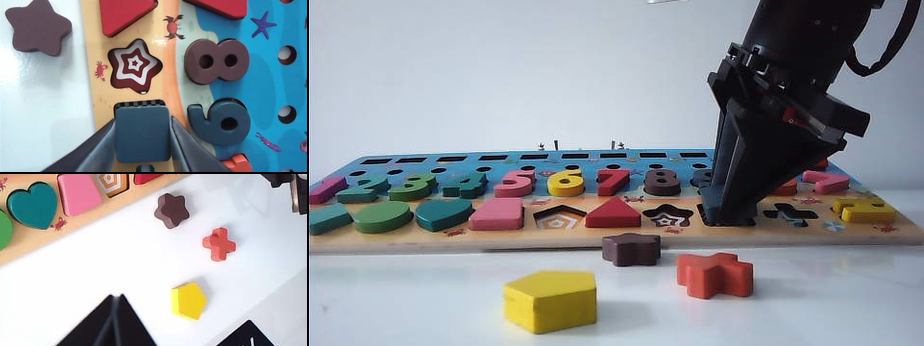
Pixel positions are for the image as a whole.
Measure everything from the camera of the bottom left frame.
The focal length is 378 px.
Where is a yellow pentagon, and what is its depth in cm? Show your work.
Position in the image: (188, 299)
Edge pixels: (170, 301), (207, 300)
Span in pixels = √((207 − 170)² + (301 − 300)²) = 37 px
Real span ≈ 3.4 cm
Distance = focal length × real span / span in pixels = 378 × 3.4 / 37 = 34.7 cm
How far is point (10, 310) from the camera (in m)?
0.267
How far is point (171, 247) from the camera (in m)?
0.344
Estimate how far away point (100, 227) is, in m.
0.312
